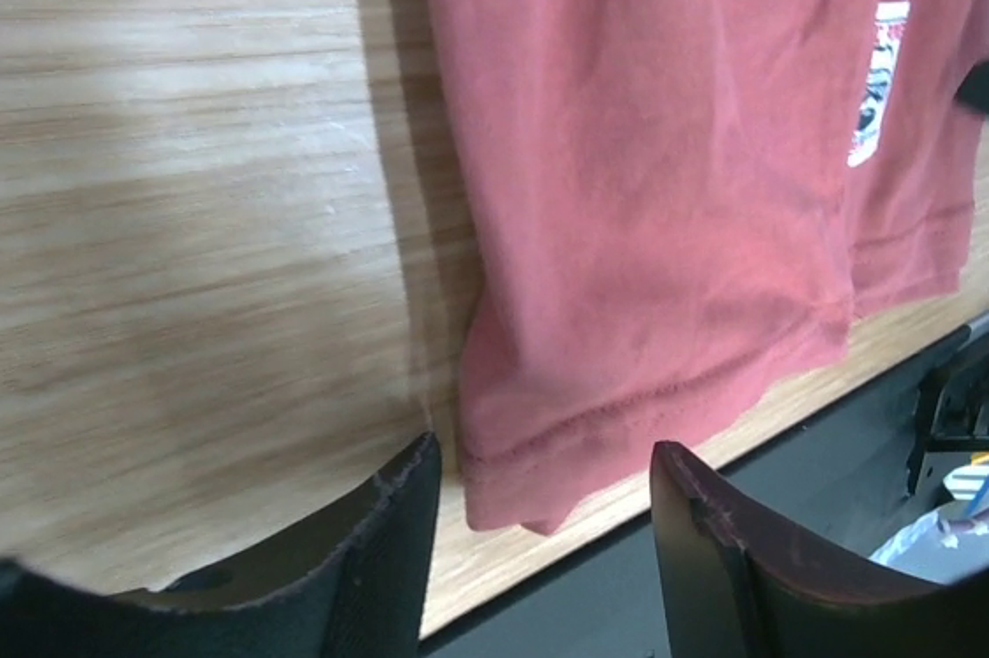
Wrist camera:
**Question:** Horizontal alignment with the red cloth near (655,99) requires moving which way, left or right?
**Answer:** Right

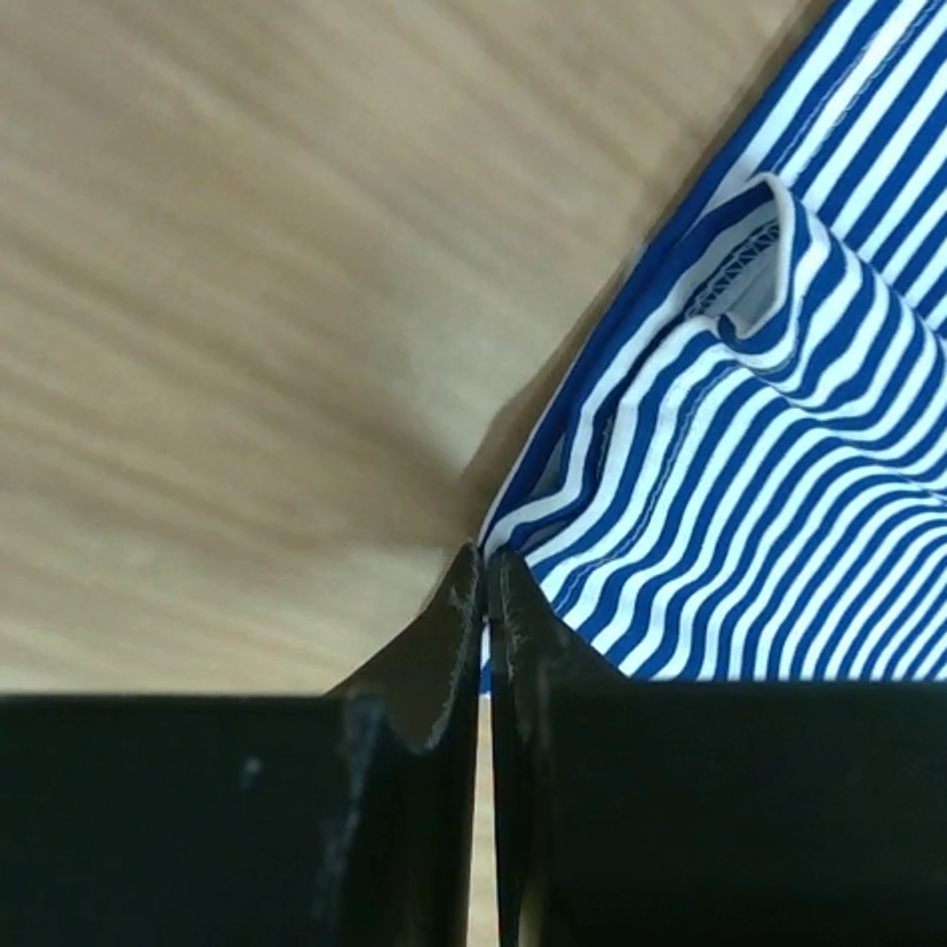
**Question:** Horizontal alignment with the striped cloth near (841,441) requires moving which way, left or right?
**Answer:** Right

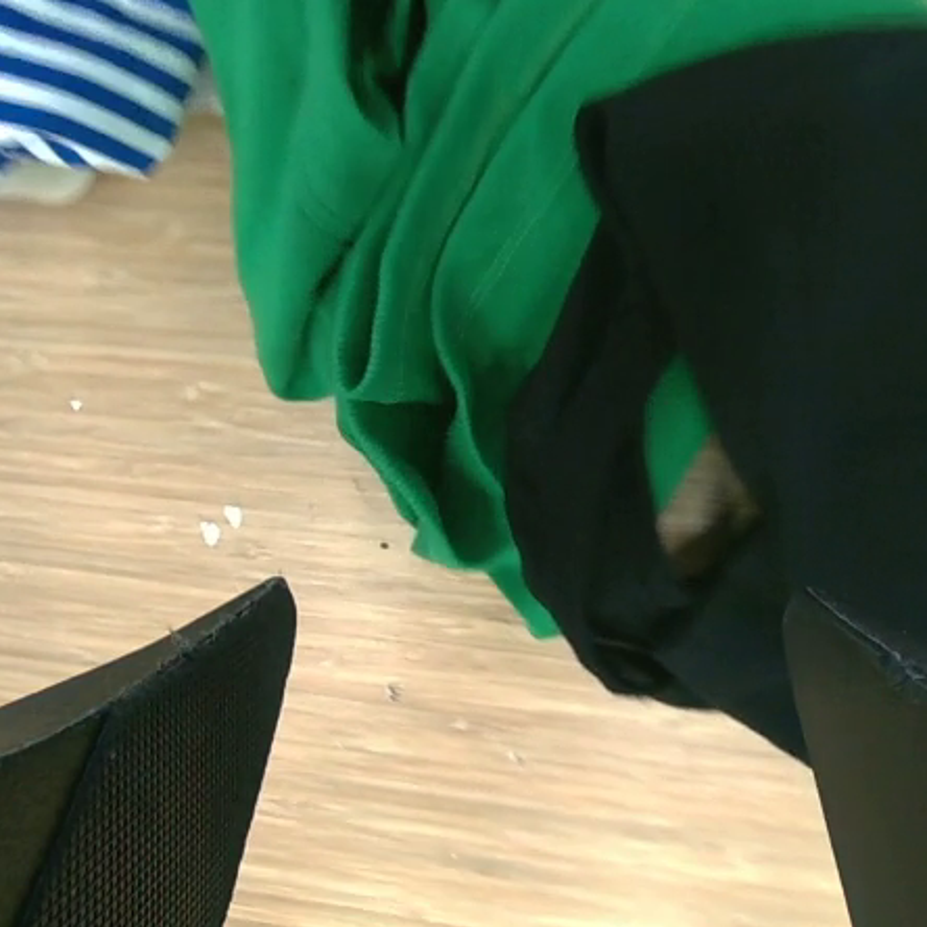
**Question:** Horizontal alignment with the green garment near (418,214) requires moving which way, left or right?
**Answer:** Left

